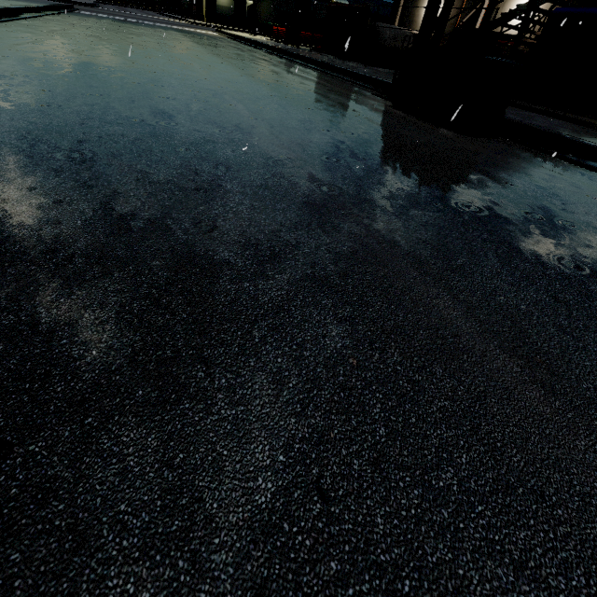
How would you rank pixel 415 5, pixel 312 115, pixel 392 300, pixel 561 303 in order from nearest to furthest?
1. pixel 392 300
2. pixel 561 303
3. pixel 312 115
4. pixel 415 5

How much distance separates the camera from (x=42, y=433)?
95 centimetres

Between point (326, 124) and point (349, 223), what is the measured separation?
11.1 feet

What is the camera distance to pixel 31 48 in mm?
6562

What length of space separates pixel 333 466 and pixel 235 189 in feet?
7.28

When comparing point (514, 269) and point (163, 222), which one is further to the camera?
point (514, 269)

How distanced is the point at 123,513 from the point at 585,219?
4.42 meters

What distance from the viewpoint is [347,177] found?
3.11m

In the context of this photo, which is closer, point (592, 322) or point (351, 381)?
point (351, 381)

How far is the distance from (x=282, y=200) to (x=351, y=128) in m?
3.29

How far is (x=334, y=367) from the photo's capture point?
50.8 inches

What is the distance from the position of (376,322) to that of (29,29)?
47.8 ft

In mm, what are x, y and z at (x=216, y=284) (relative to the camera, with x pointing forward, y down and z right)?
(1588, -72, -434)

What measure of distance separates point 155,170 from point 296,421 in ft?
8.19

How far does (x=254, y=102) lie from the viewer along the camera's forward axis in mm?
5461

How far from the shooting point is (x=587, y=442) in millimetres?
1185

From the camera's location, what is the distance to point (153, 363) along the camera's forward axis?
1188 millimetres

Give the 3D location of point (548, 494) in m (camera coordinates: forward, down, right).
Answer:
(1.02, 0.67, 0.85)

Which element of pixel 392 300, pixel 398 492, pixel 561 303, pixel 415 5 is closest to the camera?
pixel 398 492

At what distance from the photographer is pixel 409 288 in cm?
180

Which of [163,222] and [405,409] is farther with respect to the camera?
[163,222]

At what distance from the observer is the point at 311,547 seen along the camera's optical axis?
0.83 m

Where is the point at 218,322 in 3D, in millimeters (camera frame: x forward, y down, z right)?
(1395, 111, -373)
